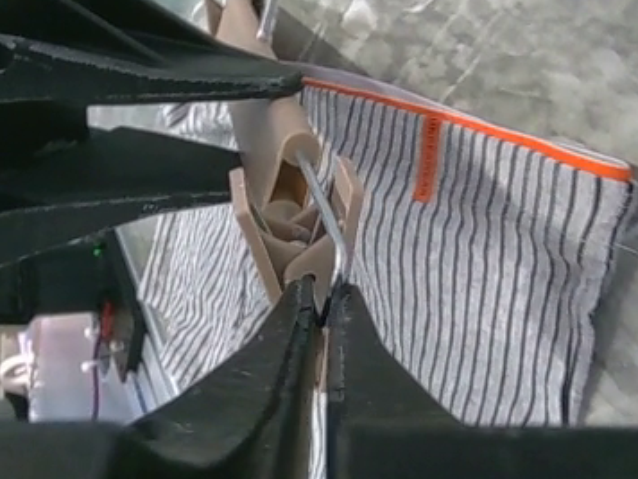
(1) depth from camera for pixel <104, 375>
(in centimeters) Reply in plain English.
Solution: It's roughly 66.3 cm from the lens.
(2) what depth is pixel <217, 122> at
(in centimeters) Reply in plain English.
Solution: I'd estimate 37.5 cm.
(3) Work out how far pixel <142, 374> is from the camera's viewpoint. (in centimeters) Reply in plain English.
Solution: 56.3 cm.
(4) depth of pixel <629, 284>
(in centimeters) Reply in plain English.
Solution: Roughly 17.2 cm from the viewpoint.
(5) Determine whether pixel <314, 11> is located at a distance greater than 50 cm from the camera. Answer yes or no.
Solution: No
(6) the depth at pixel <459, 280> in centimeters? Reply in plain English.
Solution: 22.5 cm or so.
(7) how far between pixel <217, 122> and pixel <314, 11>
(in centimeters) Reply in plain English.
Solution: They're about 9.4 cm apart.
